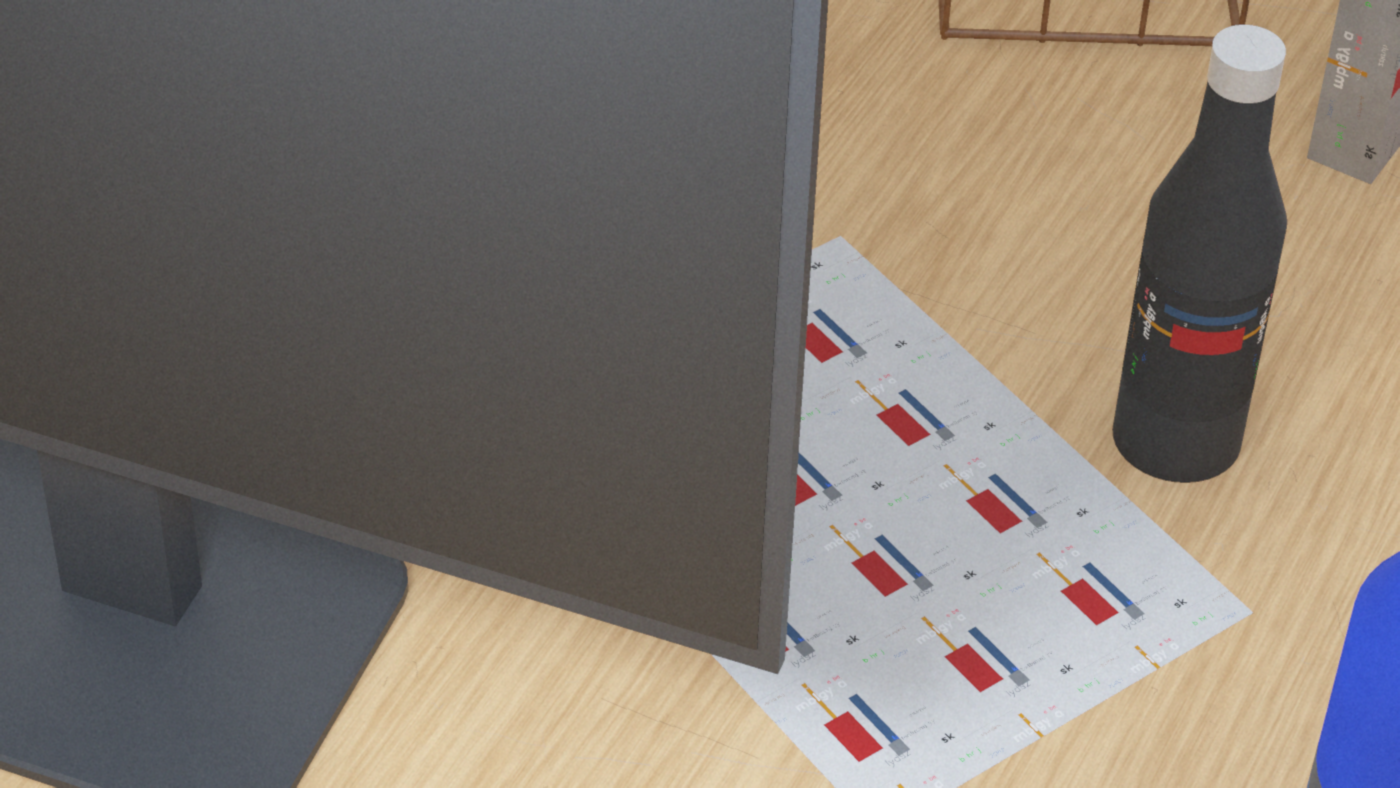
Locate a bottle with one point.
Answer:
(1207, 275)

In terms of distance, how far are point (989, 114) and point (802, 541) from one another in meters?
0.314

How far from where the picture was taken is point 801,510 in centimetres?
145.4

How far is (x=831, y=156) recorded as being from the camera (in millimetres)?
1625

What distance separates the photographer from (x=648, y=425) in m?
1.171

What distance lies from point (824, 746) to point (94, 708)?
0.307 meters

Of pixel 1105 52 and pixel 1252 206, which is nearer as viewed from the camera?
pixel 1252 206

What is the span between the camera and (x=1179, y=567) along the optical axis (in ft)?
4.707

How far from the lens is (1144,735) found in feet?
4.486

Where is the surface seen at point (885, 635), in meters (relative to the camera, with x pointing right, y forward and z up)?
(0.081, 1.403, -0.105)

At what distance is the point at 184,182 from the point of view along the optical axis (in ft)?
3.847

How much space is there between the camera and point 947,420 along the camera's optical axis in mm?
1496

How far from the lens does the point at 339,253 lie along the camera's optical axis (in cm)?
116.8

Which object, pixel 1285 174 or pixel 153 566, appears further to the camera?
pixel 1285 174

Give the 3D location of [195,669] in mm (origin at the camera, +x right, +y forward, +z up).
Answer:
(-214, 1368, -117)

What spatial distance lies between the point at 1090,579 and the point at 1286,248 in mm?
248

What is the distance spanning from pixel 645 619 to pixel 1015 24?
56.7 centimetres

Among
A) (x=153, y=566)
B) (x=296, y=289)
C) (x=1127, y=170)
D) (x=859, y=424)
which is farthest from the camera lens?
(x=1127, y=170)
